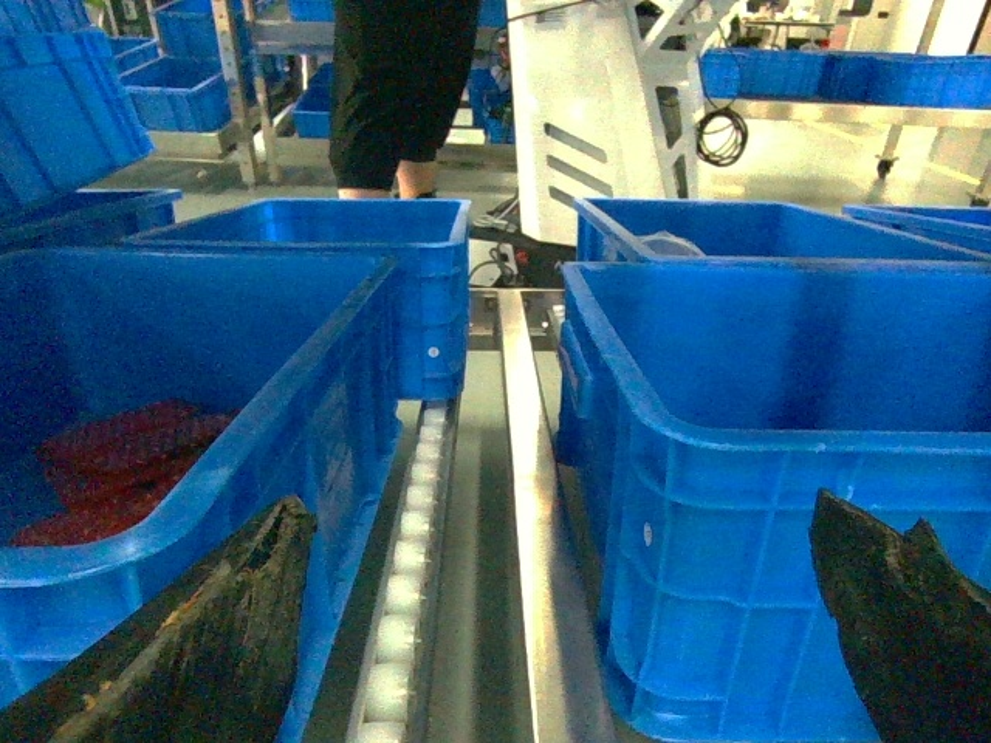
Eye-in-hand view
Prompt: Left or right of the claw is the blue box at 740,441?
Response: right

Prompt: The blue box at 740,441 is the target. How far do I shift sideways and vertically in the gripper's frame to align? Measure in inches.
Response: 2.9 right, 2.3 down

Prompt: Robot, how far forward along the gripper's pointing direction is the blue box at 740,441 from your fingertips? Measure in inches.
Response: 4.1

